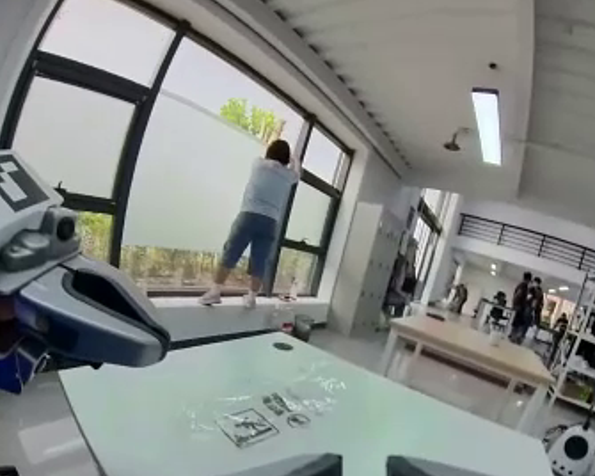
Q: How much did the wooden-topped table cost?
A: The photo can't tell us that.
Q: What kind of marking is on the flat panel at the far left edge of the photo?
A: A black-and-white square pattern
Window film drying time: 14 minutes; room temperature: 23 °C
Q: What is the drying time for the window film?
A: The window film drying time is 14 minutes.
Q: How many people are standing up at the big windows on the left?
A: There is one person standing at the windows.
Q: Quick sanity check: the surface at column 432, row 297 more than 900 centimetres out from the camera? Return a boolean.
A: False
